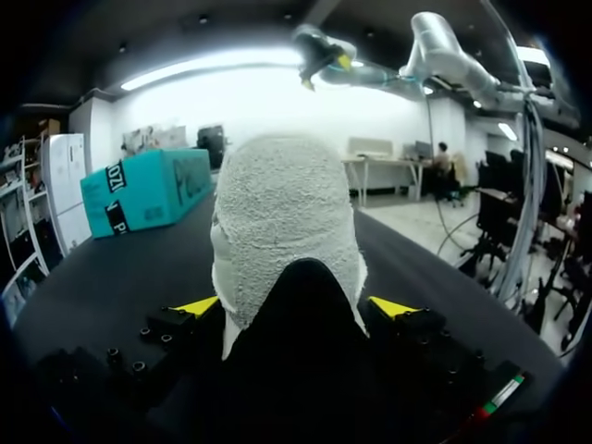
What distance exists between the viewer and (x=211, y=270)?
0.642 feet

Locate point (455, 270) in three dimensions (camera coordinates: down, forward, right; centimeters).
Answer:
(4.8, 16.0, 17.6)

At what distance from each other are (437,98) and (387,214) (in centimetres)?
366.3

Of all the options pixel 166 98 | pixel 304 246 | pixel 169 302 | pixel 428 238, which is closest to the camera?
pixel 304 246

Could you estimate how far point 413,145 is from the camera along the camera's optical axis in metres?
3.539

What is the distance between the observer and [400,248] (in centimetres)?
21.9

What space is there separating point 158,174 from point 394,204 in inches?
132.36

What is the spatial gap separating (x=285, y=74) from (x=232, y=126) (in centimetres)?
125.9

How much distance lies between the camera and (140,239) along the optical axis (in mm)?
283

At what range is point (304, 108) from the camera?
2.801 m

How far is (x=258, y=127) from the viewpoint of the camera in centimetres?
271.4

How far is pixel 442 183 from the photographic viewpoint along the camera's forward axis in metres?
3.066

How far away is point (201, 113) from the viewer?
7.859 feet

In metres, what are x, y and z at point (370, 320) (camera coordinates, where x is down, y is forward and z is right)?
(0.047, 0.085, 0.037)

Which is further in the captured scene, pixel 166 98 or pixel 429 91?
pixel 429 91

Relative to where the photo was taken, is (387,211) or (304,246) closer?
(304,246)

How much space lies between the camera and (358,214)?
35.3 cm

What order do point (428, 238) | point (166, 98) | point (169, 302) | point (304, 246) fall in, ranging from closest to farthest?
1. point (304, 246)
2. point (169, 302)
3. point (428, 238)
4. point (166, 98)

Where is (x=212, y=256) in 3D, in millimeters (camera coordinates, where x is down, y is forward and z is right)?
(37, 225, -105)

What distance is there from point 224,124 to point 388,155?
121.33 inches

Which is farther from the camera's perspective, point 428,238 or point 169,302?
point 428,238

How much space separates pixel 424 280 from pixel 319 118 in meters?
3.350

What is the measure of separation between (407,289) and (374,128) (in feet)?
12.784
